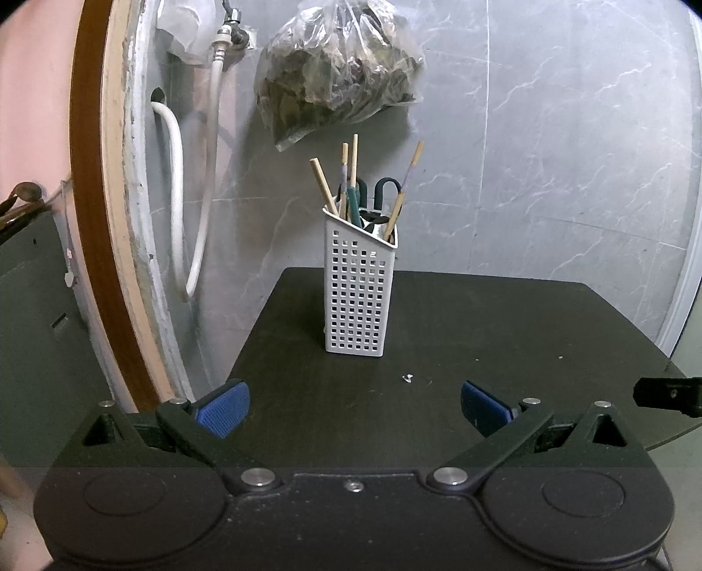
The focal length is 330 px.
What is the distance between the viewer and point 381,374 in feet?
1.206

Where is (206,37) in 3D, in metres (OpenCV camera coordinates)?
(-0.238, -0.423, 0.359)

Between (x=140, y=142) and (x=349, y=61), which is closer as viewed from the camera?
(x=349, y=61)

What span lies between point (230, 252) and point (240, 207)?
97 millimetres

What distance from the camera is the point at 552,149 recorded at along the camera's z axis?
535 mm

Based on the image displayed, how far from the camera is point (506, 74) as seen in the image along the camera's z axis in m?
0.469

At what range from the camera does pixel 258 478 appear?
5.6 cm

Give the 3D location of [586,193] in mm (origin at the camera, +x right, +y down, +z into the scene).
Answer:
(512, -242, 571)

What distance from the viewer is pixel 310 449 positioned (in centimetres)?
26.8

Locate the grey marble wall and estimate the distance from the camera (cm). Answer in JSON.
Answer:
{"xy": [549, 145], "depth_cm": 53.2}

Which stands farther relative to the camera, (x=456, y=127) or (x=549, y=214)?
(x=549, y=214)

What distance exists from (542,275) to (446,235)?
10.15 inches

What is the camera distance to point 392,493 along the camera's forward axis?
5.3 centimetres

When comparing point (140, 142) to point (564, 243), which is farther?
point (564, 243)

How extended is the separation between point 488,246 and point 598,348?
307mm

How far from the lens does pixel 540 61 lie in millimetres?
445

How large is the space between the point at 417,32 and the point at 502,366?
57.4cm

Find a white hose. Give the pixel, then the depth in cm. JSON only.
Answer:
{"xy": [176, 211], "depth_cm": 41.1}

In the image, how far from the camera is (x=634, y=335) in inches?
17.92
